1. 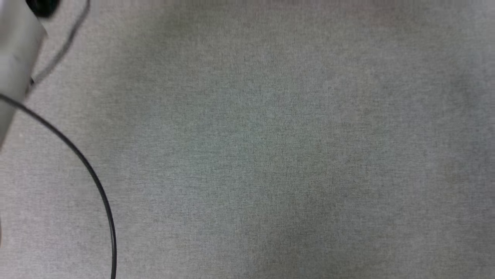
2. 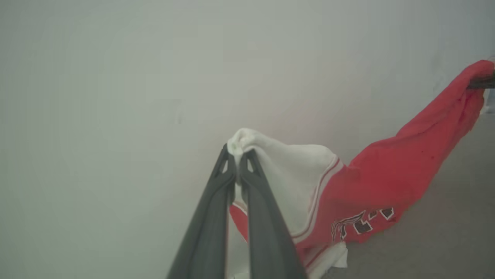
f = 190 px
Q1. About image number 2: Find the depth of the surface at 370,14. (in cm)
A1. Roughly 36.6cm.

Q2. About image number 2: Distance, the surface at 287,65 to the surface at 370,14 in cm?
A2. Around 20.5cm, point to point.

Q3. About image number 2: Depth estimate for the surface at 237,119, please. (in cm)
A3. The depth is 34.0cm.

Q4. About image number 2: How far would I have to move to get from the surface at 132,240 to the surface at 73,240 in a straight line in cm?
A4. Just about 10.8cm.

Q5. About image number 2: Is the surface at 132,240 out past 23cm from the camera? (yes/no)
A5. yes

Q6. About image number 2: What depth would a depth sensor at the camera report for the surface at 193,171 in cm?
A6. Estimated at 35.1cm.

